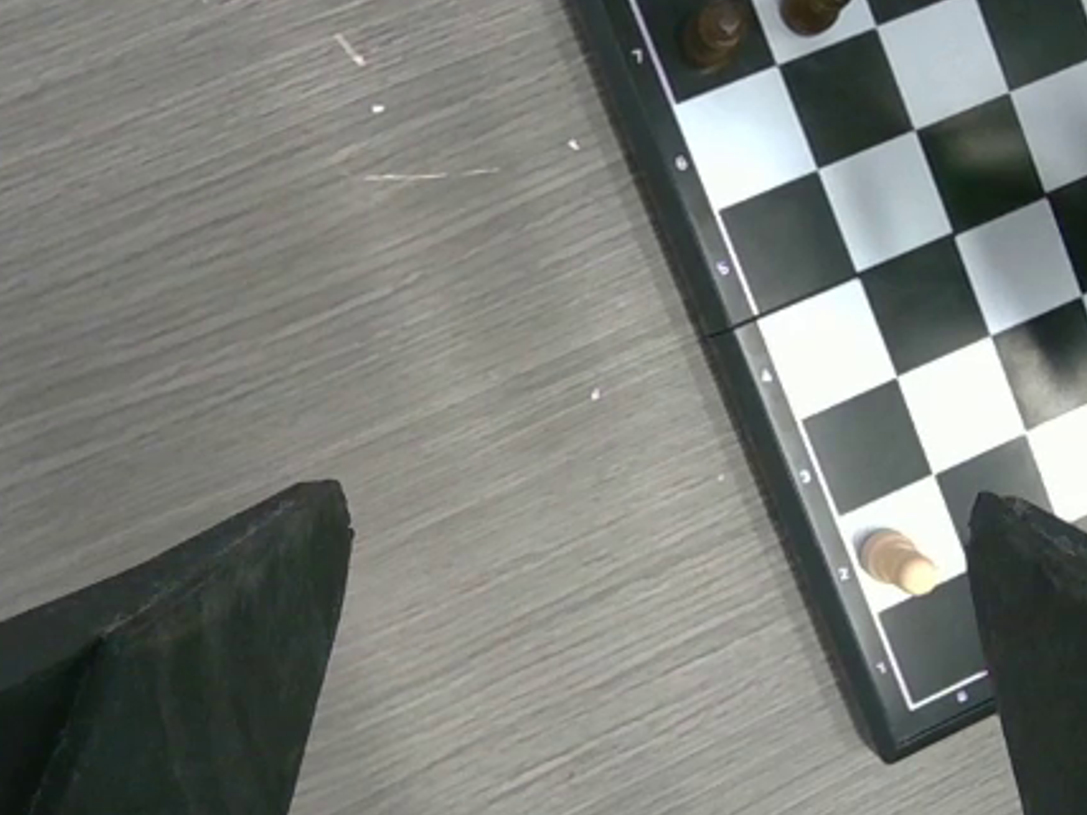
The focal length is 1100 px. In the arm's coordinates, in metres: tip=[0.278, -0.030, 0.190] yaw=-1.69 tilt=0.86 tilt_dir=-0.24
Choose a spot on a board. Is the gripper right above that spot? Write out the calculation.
Board: at (968, 186)
Where the gripper would land: (569, 420)
Gap right in the image ≈ 0.116 m
Gap up in the image ≈ 0.069 m
Image right, in the arm's axes = (cos(yaw), sin(yaw)) = (cos(-1.69), sin(-1.69)) = (-0.119, -0.993)
Image up, in the arm's axes = (-sin(yaw), cos(yaw)) = (0.993, -0.119)
Move = gap right * image right + gap up * image up = 0.116 * (-0.119, -0.993) + 0.069 * (0.993, -0.119) = (0.055, -0.123) m
Target = tip + move = (0.278, -0.030) + (0.055, -0.123) = (0.333, -0.153) m
Length of the move = sqrt(0.055^2 + (-0.123)^2) = 0.135 m
Lined up (within 0.02 m)? 0.135 >= 0.02, so no
